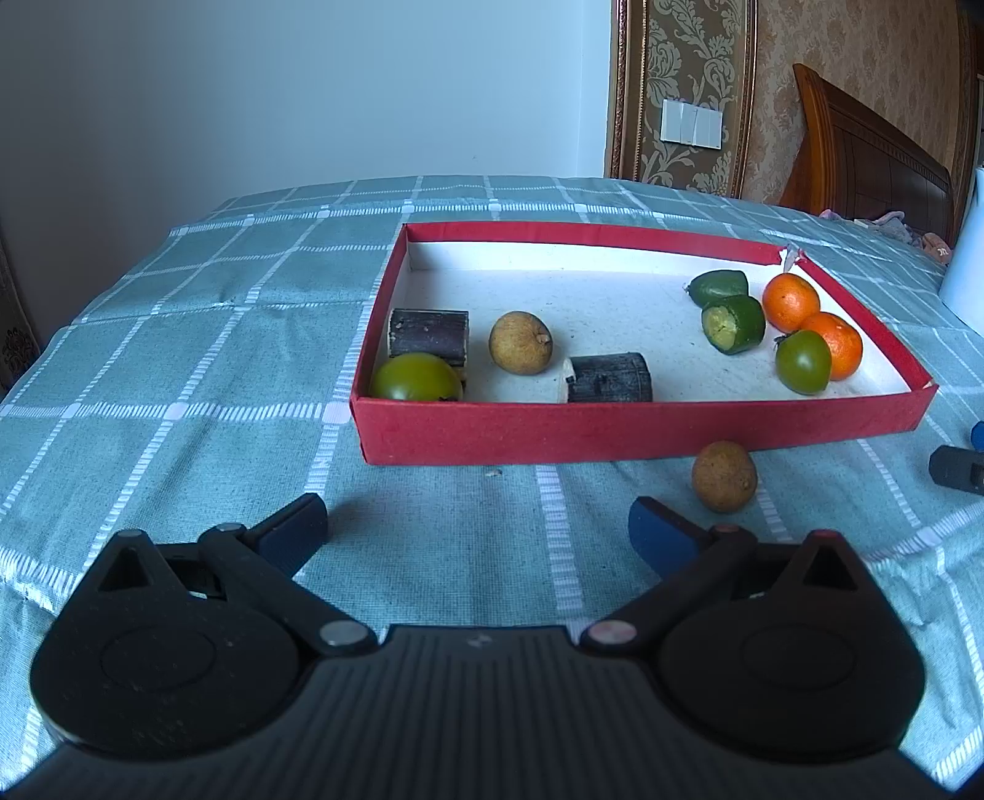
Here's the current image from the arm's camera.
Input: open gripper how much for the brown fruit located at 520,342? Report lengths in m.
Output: 0.029 meters
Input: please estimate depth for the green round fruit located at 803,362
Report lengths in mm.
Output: 197 millimeters
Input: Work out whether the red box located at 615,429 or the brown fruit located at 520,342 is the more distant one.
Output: the brown fruit
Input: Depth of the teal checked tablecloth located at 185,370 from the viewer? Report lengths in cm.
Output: 22.4 centimeters
